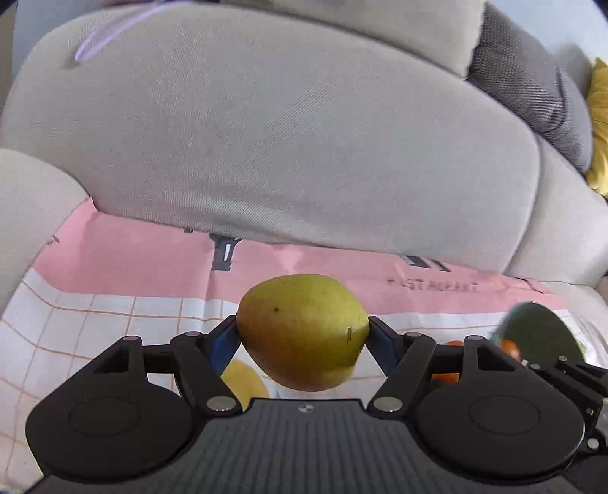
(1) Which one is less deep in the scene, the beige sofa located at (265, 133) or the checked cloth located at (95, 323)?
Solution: The checked cloth.
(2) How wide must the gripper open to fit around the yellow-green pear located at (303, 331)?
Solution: Roughly 6.0 cm.
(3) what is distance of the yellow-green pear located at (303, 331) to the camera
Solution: Roughly 11.2 cm.
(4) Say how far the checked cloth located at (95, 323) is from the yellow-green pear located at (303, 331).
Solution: Roughly 20.9 cm.
